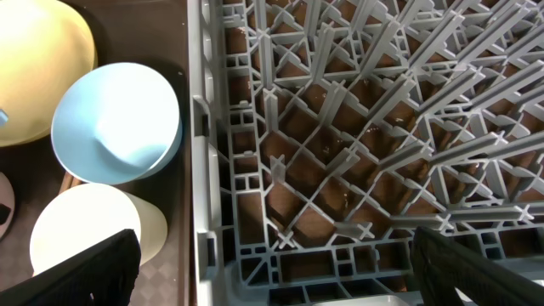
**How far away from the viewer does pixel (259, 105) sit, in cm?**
29.0

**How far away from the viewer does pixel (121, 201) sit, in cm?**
19.8

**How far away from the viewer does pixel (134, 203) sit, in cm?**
20.3

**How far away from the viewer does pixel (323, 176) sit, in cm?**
27.6

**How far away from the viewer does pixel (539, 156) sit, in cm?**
27.0

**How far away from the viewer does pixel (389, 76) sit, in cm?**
29.5

